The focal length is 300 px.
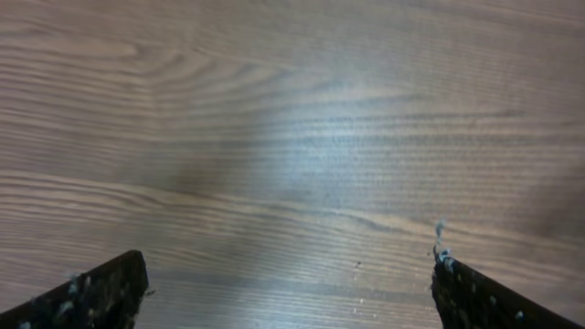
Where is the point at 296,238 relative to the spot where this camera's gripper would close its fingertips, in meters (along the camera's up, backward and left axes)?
(-0.034, -0.179, -0.004)

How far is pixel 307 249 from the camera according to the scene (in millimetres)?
275

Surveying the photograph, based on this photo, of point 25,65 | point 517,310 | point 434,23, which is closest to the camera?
point 517,310

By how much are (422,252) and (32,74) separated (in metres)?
0.386

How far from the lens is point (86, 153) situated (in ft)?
0.837

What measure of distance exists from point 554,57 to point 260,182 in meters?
0.326

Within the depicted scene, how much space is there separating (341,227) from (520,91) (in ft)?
0.752

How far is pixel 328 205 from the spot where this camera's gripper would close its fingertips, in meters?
0.185

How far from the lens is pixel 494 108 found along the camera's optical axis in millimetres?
295

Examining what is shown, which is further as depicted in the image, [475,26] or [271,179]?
[475,26]

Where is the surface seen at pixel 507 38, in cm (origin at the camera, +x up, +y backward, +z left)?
(12.9, -29.7, -21.7)

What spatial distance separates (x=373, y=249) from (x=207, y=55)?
23.6 centimetres

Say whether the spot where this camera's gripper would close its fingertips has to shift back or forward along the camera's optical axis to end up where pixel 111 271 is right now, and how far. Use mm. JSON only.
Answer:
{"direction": "back", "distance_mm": 18}

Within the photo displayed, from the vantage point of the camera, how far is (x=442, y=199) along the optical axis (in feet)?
0.949

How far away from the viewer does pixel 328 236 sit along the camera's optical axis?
0.278m

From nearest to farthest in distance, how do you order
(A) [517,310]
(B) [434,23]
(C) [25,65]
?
(A) [517,310], (C) [25,65], (B) [434,23]

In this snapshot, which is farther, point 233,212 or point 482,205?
point 482,205

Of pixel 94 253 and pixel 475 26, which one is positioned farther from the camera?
pixel 475 26

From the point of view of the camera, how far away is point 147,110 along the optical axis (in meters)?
0.261

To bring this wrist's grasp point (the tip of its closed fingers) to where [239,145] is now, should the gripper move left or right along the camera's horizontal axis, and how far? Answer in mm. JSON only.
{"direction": "left", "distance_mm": 48}

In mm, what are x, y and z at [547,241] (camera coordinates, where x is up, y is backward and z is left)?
(-78, -301, -260)

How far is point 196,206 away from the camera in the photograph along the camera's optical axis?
0.265m

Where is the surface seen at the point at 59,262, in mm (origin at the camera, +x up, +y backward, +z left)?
(-83, -253, 201)

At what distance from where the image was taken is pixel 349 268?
28.0 centimetres

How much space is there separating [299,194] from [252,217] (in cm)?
4.7

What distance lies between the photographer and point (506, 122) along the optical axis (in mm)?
297

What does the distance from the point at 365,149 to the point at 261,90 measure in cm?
11.1
